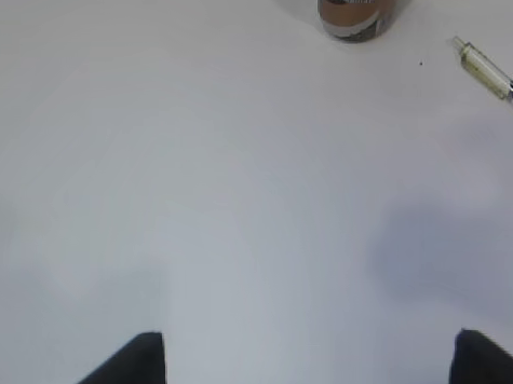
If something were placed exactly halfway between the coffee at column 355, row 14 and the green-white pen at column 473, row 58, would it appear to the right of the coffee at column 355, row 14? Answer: yes
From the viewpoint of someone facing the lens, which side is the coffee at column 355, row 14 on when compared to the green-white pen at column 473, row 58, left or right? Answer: right
